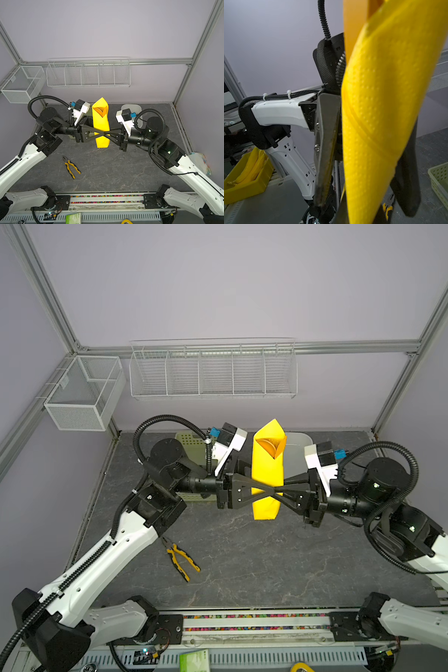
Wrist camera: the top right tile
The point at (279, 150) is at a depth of 16.9 inches.
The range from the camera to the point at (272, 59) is 26.2 inches.
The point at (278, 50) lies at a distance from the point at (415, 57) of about 27.4 inches.
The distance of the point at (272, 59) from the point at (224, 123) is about 15.7 inches.
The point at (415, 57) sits 1.8 inches from the camera.
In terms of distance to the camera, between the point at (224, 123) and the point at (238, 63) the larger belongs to the point at (224, 123).
